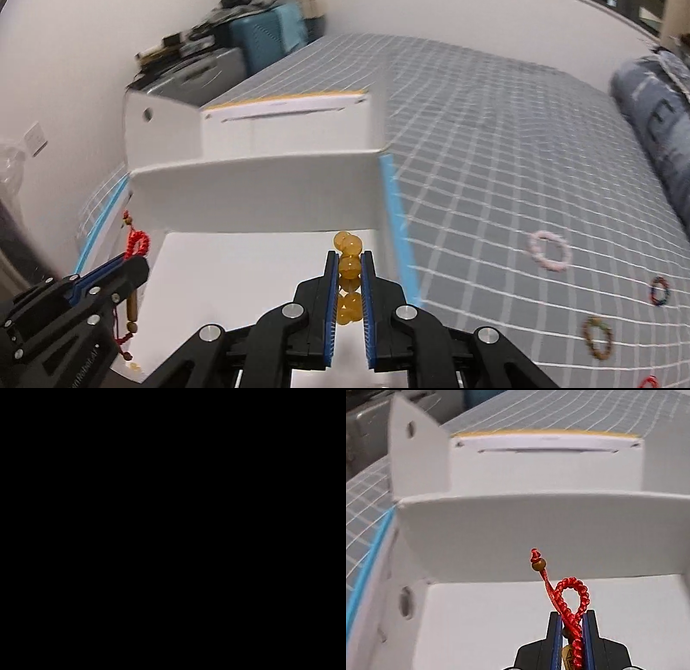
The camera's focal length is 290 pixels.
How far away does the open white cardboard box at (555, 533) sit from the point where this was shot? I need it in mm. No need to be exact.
284
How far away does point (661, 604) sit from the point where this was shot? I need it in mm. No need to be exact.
291
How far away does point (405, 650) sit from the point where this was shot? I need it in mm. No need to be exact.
250
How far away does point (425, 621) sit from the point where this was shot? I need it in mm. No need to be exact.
298
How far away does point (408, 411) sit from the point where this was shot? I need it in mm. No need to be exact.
297
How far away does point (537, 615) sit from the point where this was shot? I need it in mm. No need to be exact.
297
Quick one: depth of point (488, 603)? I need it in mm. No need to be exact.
312
